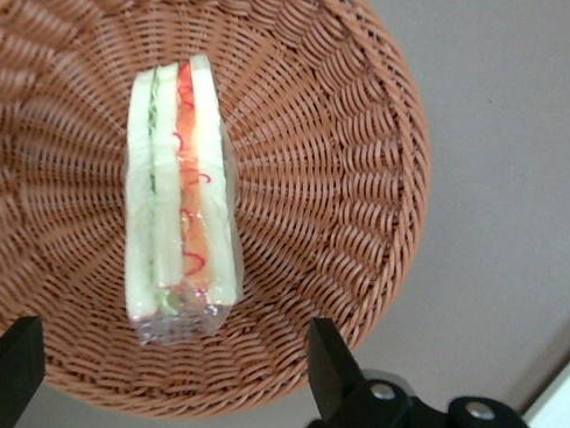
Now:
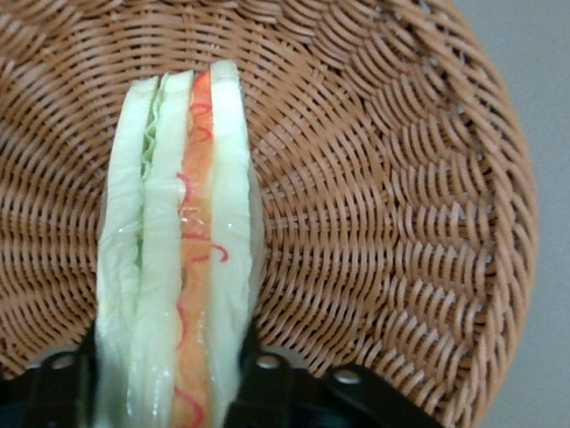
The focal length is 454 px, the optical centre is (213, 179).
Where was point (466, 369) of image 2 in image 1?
[387, 256]
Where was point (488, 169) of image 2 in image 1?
[395, 114]
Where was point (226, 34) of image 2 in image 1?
[211, 24]
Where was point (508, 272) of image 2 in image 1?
[411, 184]
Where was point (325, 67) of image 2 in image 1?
[285, 46]
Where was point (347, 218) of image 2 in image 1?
[305, 158]
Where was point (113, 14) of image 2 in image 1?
[127, 12]
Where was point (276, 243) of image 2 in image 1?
[253, 177]
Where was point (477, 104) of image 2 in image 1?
[385, 69]
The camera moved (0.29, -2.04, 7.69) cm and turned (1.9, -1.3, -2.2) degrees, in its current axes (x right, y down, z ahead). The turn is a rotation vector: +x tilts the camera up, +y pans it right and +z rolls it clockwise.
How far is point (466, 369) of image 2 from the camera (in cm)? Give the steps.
In image 1: (387, 256)
Lens distortion: small
With the camera's turn undone = (387, 256) rotated by (-1.9, 1.3, 2.2) degrees = (397, 279)
Parallax in y = 279 - 369 = -90 px
Pixels from centre = 279 - 179 = 100 px
Depth = (focal length * move down - pixels from centre * move ahead) / parallax = (454 * (-2.04) - 100 * 7.69) / (-90) = (-926.16 - 769) / (-90) = -1695.16 / (-90) = 18.8 cm
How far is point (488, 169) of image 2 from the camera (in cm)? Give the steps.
In image 1: (395, 114)
Lens distortion: small
With the camera's turn undone = (395, 114) rotated by (-1.9, 1.3, 2.2) degrees = (408, 136)
Parallax in x = 408 - 488 = -80 px
Pixels from centre = 408 - 213 = 195 px
Depth = (focal length * move right - pixels from centre * move ahead) / parallax = (454 * 0.29 - 195 * 7.69) / (-80) = (131.66 - 1499.55) / (-80) = -1367.89 / (-80) = 17.1 cm
